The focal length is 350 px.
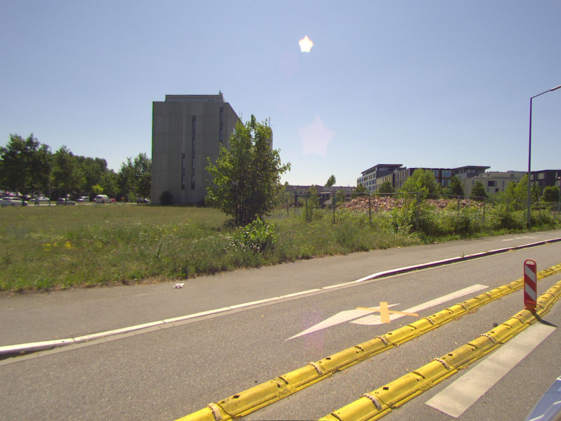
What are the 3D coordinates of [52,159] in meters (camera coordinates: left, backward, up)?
(35.34, -54.64, 7.55)

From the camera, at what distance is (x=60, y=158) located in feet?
200

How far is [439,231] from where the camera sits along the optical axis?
1543 cm

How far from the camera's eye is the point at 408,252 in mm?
10760

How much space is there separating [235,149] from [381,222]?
26.1 feet

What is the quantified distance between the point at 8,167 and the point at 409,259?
59757mm

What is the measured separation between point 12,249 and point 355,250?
9.03 meters

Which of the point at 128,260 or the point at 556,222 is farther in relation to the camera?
the point at 556,222

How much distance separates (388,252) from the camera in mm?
10711

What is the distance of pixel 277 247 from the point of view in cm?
900

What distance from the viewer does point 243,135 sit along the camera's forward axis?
1578 cm

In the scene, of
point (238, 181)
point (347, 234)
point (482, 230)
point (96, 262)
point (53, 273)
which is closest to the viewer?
point (53, 273)

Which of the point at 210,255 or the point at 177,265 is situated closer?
the point at 177,265

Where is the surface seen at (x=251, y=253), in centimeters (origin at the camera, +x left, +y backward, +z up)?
(70, -855, -100)

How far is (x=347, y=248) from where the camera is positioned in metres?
10.2

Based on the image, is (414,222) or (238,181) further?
(238,181)

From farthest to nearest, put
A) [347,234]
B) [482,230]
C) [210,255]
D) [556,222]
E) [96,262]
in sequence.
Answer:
[556,222]
[482,230]
[347,234]
[210,255]
[96,262]

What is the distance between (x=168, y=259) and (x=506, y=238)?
609 inches

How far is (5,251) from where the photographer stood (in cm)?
860

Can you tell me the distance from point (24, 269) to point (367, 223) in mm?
14096

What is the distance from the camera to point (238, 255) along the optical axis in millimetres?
8191

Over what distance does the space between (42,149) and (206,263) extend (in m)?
58.5

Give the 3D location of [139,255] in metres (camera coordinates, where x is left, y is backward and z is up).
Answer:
(3.27, -8.18, -1.00)
